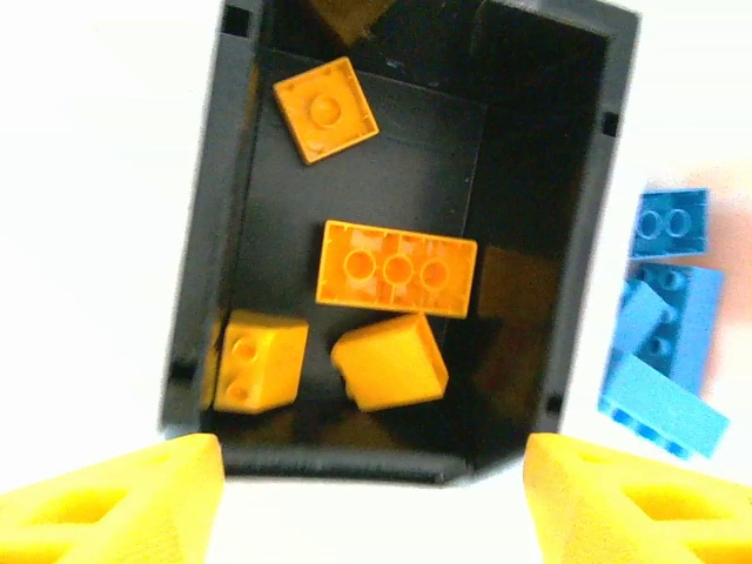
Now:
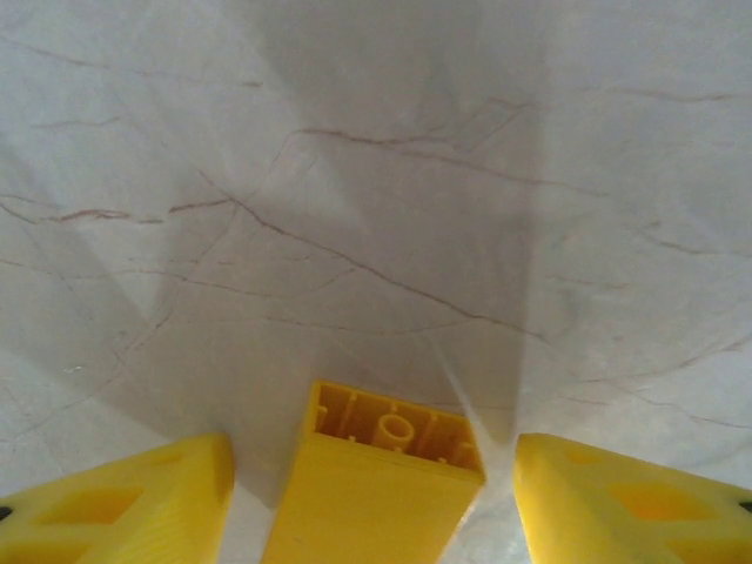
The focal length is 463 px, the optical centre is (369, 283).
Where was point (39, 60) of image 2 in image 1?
out of view
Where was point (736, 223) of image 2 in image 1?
out of view
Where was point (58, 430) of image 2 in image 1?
out of view
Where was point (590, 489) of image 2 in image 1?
on the gripper
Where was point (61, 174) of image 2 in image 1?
out of view
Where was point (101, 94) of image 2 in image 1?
out of view
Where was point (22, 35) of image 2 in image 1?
out of view
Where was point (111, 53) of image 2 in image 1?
out of view
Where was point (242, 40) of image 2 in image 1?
out of view
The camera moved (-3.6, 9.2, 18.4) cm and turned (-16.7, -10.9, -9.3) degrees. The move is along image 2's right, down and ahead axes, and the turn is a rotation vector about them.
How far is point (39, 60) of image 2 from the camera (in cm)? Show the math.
Match in image 1: out of view, so can't triangulate
Depth: about 6.4 cm
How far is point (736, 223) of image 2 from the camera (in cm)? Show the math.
Match in image 1: out of view, so can't triangulate
Depth: about 7.4 cm
